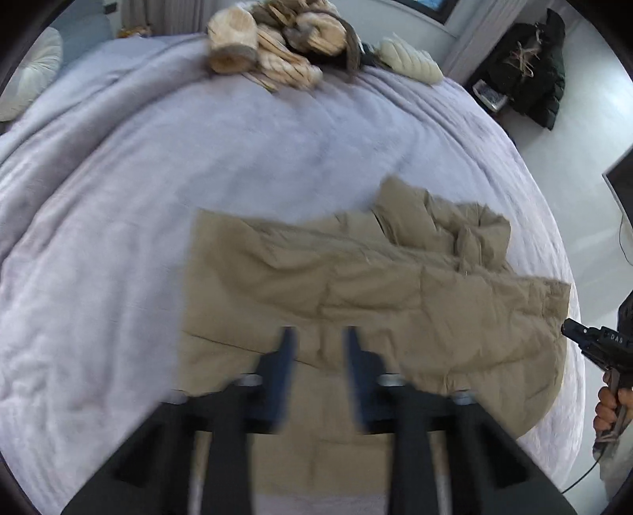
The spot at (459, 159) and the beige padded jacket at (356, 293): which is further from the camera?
spot at (459, 159)

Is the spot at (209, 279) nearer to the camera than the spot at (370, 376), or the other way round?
spot at (370, 376)

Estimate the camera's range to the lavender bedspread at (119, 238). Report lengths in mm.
234

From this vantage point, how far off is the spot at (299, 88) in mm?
417

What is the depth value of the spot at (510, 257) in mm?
382

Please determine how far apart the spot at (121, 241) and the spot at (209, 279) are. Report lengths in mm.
158

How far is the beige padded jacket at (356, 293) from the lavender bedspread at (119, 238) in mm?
295

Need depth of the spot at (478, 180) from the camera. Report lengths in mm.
461

